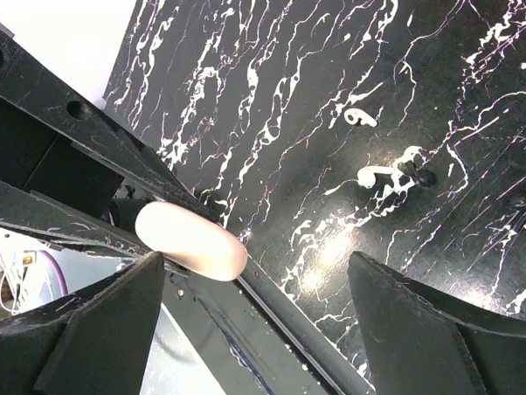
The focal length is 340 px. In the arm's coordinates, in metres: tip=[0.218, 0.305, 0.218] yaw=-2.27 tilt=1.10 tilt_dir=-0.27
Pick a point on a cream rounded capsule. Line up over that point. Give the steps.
Cream rounded capsule: pixel (189, 239)
Going straight down, the gripper lands at: (397, 247)
Offset right in the picture ≈ -0.020 m
Offset up in the picture ≈ 0.008 m
Picture right, in the arm's axes = (cos(yaw), sin(yaw)) = (cos(-2.27), sin(-2.27)) = (-0.644, -0.765)
Picture up, in the arm's axes = (-sin(yaw), cos(yaw)) = (0.765, -0.644)
Move = offset right · picture right + offset up · picture up = -0.020 · (-0.644, -0.765) + 0.008 · (0.765, -0.644) = (0.019, 0.010) m
New position = tip + move = (0.218, 0.305) + (0.019, 0.010) = (0.237, 0.315) m
Length of the move = √(0.019² + 0.010²) = 0.021 m
Lined up already (within 0.02 m)? 0.021 ≥ 0.02, so no
